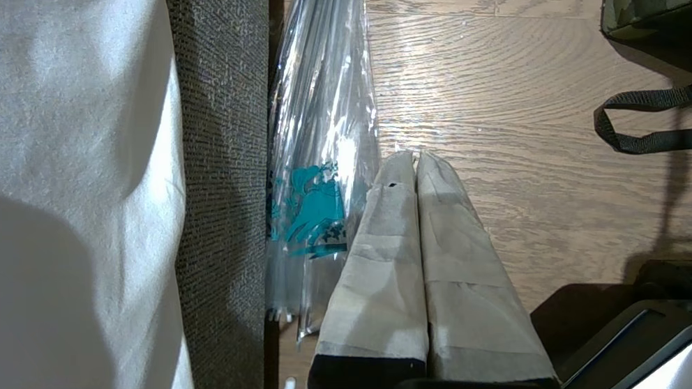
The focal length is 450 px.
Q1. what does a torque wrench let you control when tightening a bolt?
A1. how tight it gets

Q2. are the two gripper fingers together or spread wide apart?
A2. close together

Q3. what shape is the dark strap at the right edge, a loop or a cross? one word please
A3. loop

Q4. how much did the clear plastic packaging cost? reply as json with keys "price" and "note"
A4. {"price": null, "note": "can't tell the price from the photo"}

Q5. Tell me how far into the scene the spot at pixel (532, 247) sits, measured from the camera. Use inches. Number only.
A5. 22.1

